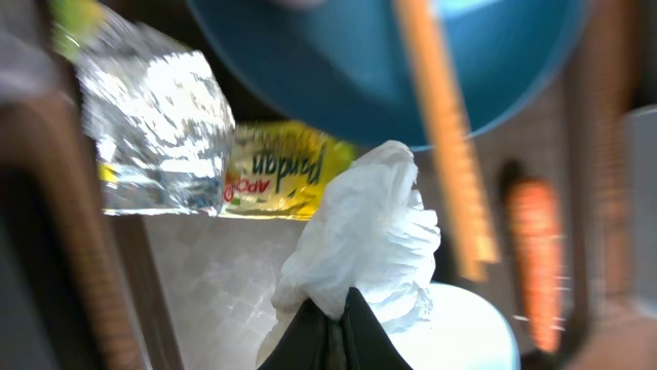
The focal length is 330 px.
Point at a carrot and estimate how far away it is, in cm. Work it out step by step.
Pixel: (532, 198)
Edge pixels: (519, 268), (561, 263)
Span in pixels = sqrt((561 - 519)**2 + (268 - 263)**2) = 42 px
Real span ~ 2.7 cm
Depth = focal length * real span / span in pixels = 330 * 2.7 / 42 = 21.2 cm
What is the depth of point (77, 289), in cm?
17.5
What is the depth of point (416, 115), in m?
0.184
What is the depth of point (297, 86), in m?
0.175
